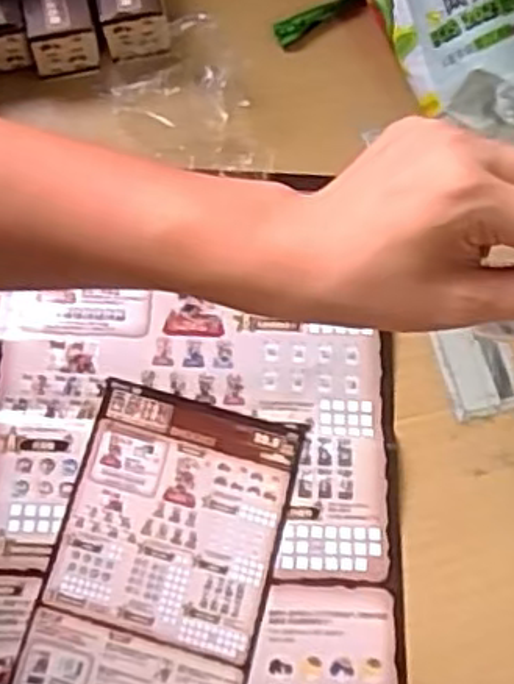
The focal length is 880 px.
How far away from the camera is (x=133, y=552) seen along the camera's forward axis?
91.3cm

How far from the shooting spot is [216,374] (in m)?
0.959

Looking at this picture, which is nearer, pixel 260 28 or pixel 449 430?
pixel 449 430

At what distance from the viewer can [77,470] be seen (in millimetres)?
930

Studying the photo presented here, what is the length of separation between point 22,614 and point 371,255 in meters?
0.666

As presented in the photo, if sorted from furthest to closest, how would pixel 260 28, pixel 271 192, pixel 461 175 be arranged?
1. pixel 260 28
2. pixel 271 192
3. pixel 461 175

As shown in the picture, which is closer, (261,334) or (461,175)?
(461,175)

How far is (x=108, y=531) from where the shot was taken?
3.001ft

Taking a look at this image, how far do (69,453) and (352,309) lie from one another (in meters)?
0.615

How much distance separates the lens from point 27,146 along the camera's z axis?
420 mm

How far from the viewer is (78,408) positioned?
94.4 centimetres

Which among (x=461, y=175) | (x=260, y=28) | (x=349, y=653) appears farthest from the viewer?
(x=260, y=28)

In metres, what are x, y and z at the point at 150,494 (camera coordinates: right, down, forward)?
(-0.107, 0.148, 0.925)

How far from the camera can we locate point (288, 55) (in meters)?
1.081

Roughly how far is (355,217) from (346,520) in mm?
604

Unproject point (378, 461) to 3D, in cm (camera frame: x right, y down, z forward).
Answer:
(12.5, 11.8, 94.9)

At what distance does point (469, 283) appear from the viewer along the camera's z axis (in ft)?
1.176

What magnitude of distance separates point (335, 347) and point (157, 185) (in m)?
0.579

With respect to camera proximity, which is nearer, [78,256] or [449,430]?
[78,256]

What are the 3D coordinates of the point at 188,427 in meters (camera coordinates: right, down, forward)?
(-0.072, 0.084, 0.939)

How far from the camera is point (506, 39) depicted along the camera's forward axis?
35.78 inches

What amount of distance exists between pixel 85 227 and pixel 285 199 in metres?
0.095

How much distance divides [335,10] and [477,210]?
33.27 inches
